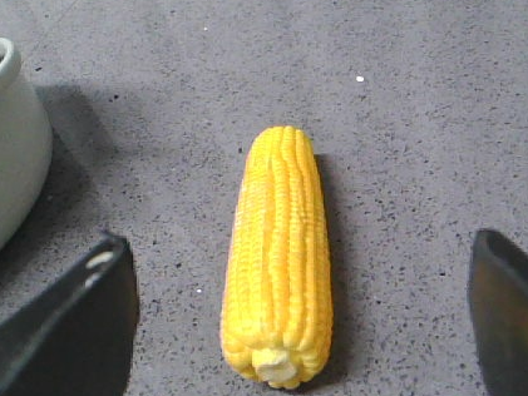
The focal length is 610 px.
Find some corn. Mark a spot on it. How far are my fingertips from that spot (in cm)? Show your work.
Where the fingertips would meet: pixel (302, 275), depth ≈ 11.7 cm
Corn: pixel (277, 300), depth ≈ 26.9 cm
Ahead = object depth - fingertip depth = 26.9 - 11.7 = 15.2 cm
Right of the fingertips ≈ -1.0 cm
Down from the fingertips ≈ 5.2 cm
Distance = √(ahead² + right² + down²) = √(15.2² + (-1.0)² + 5.2²) = 16.1 cm
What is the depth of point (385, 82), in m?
0.46
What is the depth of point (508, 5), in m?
0.51
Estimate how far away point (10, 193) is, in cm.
37.4
